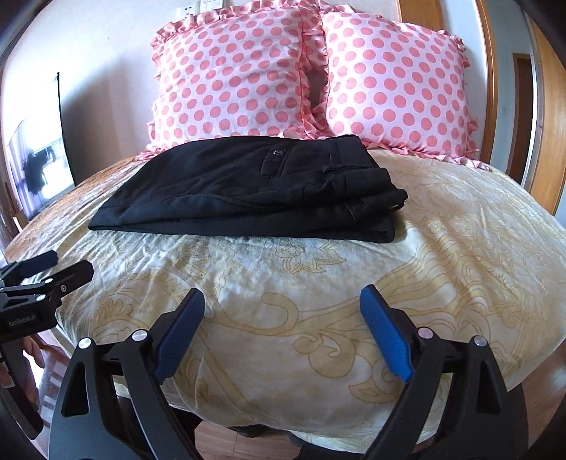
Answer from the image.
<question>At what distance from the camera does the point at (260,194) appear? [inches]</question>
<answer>5.8</answer>
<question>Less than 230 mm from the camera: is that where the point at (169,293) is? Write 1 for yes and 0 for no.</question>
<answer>1</answer>
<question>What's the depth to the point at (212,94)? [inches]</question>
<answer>16.5</answer>
